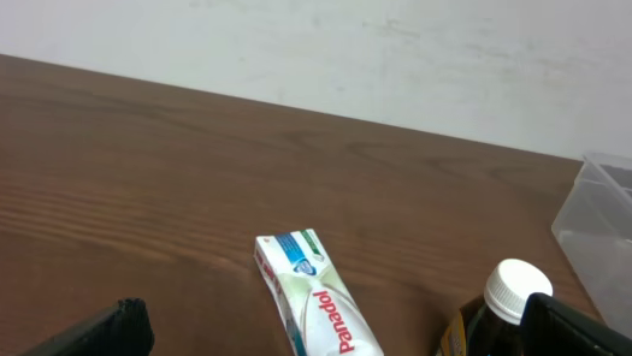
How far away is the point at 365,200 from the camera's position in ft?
1.443

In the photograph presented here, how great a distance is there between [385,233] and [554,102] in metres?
0.387

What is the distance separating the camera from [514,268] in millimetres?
210

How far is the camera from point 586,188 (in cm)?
40.2

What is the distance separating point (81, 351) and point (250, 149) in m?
0.429

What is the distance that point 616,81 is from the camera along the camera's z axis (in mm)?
557

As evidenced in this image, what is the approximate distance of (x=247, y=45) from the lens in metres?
0.571

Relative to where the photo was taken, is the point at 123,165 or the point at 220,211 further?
the point at 123,165

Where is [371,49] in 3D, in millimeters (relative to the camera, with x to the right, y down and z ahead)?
(80, -185, 562)

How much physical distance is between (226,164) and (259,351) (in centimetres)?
24.1

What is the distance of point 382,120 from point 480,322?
0.439 metres

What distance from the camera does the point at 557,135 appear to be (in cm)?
61.1

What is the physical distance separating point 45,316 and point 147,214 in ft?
0.391

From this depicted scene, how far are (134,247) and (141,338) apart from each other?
0.261m

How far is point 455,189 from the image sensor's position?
1.618ft

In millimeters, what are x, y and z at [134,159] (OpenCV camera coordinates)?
(-200, -21, 436)

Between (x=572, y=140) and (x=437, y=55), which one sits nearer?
(x=437, y=55)

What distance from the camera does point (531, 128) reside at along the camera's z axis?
0.608 meters

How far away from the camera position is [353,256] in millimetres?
361

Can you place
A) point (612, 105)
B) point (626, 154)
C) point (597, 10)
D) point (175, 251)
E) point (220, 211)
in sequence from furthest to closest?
point (626, 154) > point (612, 105) > point (597, 10) > point (220, 211) > point (175, 251)

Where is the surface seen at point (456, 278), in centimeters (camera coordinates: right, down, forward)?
(13.1, 9.3, 35.8)

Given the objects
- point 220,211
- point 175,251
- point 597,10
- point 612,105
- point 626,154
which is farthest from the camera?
point 626,154

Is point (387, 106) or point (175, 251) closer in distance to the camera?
point (175, 251)
